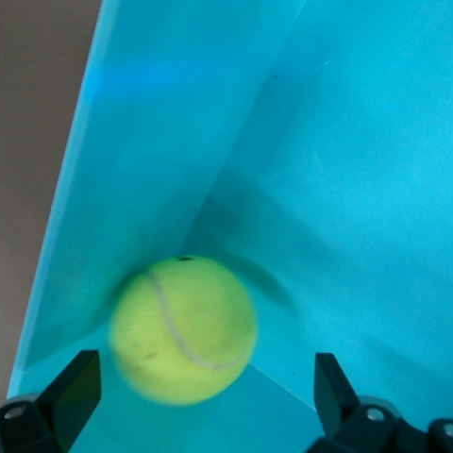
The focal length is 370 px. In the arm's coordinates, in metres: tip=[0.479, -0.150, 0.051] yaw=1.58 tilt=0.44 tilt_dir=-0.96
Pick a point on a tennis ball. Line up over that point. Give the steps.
Tennis ball: at (182, 327)
Where the gripper would land: (210, 360)
Gap right in the picture ≈ -0.006 m
Gap up in the picture ≈ 0.024 m
Picture right, in the arm's axes = (cos(yaw), sin(yaw)) = (cos(1.58), sin(1.58)) = (-0.009, 1.000)
Picture up, in the arm's axes = (-sin(yaw), cos(yaw)) = (-1.000, -0.009)
Move = gap right × picture right + gap up × picture up = -0.006 × (-0.009, 1.000) + 0.024 × (-1.000, -0.009) = (-0.024, -0.006) m
Target = tip + move = (0.479, -0.150) + (-0.024, -0.006) = (0.455, -0.156) m
Length of the move = √((-0.024)² + (-0.006)²) = 0.025 m
Lined up already (within 0.02 m)? 0.025 ≥ 0.02, so no
